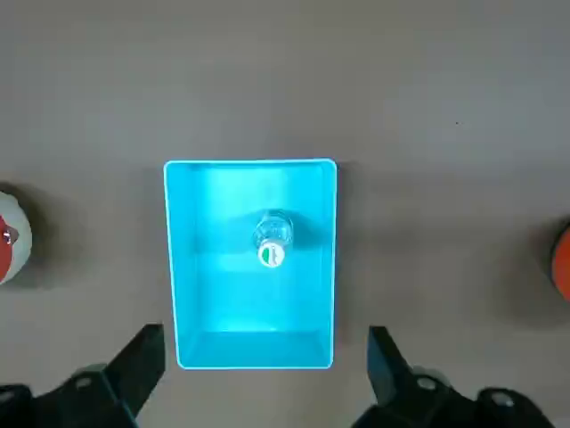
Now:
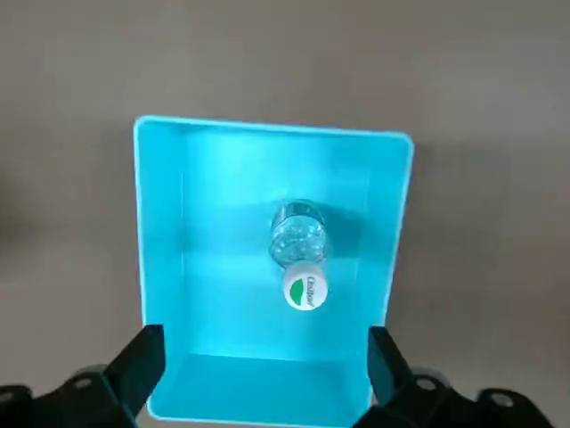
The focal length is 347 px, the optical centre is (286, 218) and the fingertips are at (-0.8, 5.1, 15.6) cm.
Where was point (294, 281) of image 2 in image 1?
[263, 249]
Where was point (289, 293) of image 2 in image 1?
[261, 258]
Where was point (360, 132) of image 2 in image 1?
[304, 160]
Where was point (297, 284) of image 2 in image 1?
[266, 251]
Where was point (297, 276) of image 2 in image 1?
[265, 246]
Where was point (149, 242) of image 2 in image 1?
[175, 248]
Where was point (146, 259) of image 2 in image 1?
[174, 261]
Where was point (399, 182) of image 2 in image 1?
[328, 190]
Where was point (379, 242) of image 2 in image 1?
[322, 234]
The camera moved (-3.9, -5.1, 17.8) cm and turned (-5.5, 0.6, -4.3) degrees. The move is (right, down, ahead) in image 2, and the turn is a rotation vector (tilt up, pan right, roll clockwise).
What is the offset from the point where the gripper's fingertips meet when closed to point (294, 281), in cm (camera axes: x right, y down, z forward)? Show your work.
In image 1: (263, 249)
Lens distortion: small
Without the rotation = (263, 249) rotated by (5.5, -0.6, 4.3) degrees = (258, 214)
Parallax in y = 214 − 281 = -67 px
Pixels from centre = 214 − 218 = -4 px
Depth = (focal length × move down − pixels from centre × move ahead) / parallax = (347 × (-5.1) − (-4) × 17.8) / (-67) = (-1769.7 − (-71.2)) / (-67) = -1698.5 / (-67) = 25.4 cm
Right of the camera = (x − centre x) × depth / focal length = (294 − 286) × 25.4 / 347 = 0.6 cm
Down from the camera = (y − centre y) × depth / focal length = (281 − 218) × 25.4 / 347 = 4.6 cm
Offset = (right, down, depth) − fingertips = (0.6, 4.6, 25.4) − (-0.8, 5.1, 15.6) = (1.4, -0.5, 9.8) cm
Would closing now pinch that exact spot? no
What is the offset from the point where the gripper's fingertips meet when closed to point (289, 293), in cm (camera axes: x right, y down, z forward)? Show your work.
In image 1: (261, 258)
Lens distortion: small
Without the rotation = (261, 258) rotated by (5.5, -0.6, 4.3) degrees = (256, 222)
Parallax in y = 222 − 293 = -71 px
Pixels from centre = 222 − 218 = 4 px
Depth = (focal length × move down − pixels from centre × move ahead) / parallax = (347 × (-5.1) − 4 × 17.8) / (-71) = (-1769.7 − 71.2) / (-71) = -1840.9 / (-71) = 25.9 cm
Right of the camera = (x − centre x) × depth / focal length = (289 − 286) × 25.9 / 347 = 0.2 cm
Down from the camera = (y − centre y) × depth / focal length = (293 − 218) × 25.9 / 347 = 5.6 cm
Offset = (right, down, depth) − fingertips = (0.2, 5.6, 25.9) − (-0.8, 5.1, 15.6) = (1.0, 0.5, 10.3) cm
Would closing now pinch that exact spot? no
